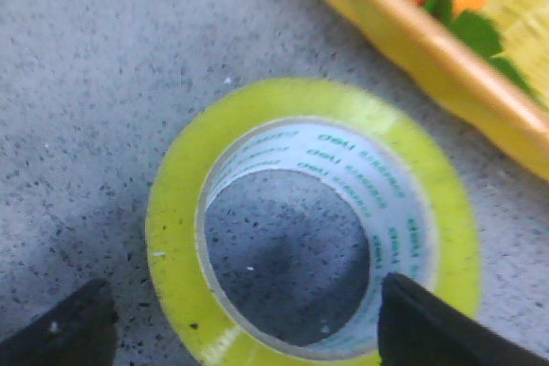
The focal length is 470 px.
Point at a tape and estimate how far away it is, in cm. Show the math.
Pixel: (326, 130)
Edges: (200, 361), (416, 127)
Span in pixels = sqrt((416 - 200)**2 + (361 - 127)**2) = 318 px
Actual span ~ 10.5 cm
Depth = focal length * actual span / span in pixels = 470 * 10.5 / 318 = 15.5 cm
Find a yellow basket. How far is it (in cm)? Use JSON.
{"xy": [457, 78], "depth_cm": 16.8}
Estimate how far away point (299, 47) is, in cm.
22.0
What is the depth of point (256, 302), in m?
0.185
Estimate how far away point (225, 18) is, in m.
0.219
